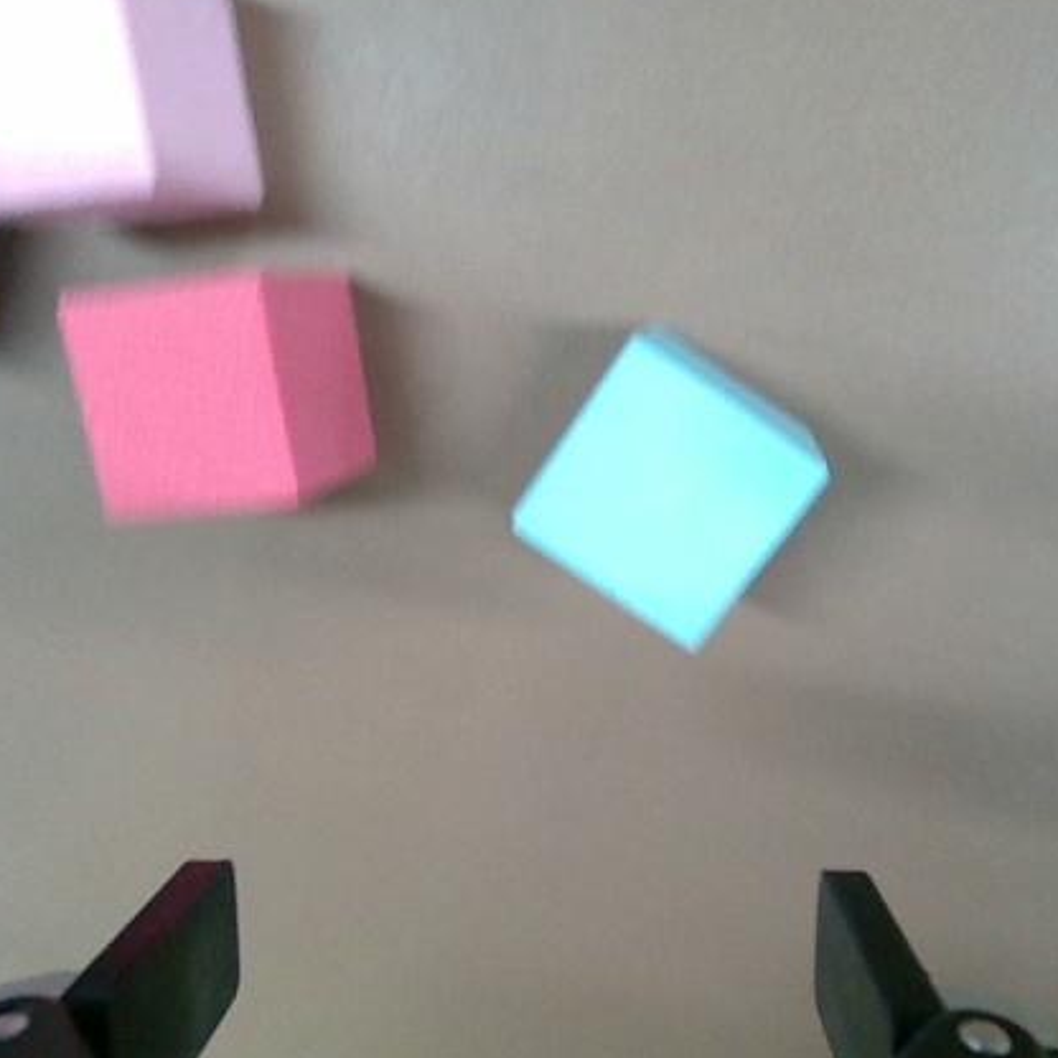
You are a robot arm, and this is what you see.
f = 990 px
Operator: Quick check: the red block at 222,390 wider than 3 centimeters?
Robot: Yes
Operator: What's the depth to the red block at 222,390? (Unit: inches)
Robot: 10.2 inches
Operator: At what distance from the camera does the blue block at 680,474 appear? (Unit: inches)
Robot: 9.7 inches
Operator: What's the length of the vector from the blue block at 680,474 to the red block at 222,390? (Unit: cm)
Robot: 12.3 centimeters
